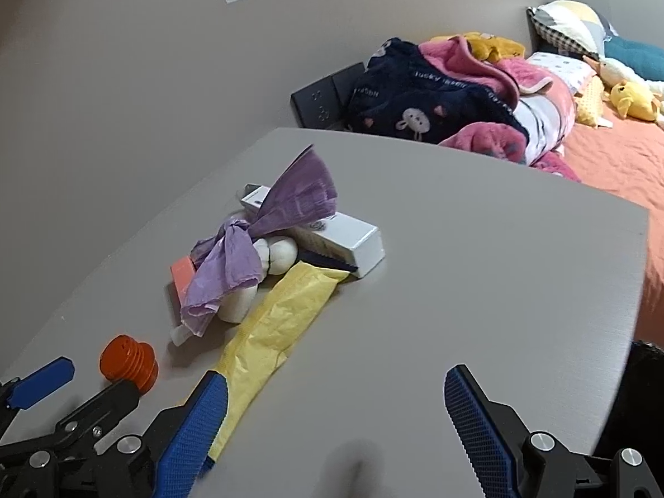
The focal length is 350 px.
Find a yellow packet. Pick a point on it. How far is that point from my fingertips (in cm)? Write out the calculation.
Where the fingertips would meet: pixel (338, 379), depth ~ 12.9 cm
Yellow packet: pixel (264, 341), depth ~ 18.4 cm
Forward = object depth - fingertip depth = 18.4 - 12.9 = 5.5 cm
Right of the fingertips ~ -4.0 cm
Down from the fingertips ~ -0.6 cm
Distance = sqrt(forward**2 + right**2 + down**2) = sqrt(5.5**2 + (-4.0)**2 + (-0.6)**2) = 6.8 cm
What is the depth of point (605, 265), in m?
0.173
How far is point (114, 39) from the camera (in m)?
0.261
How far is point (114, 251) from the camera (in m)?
0.379
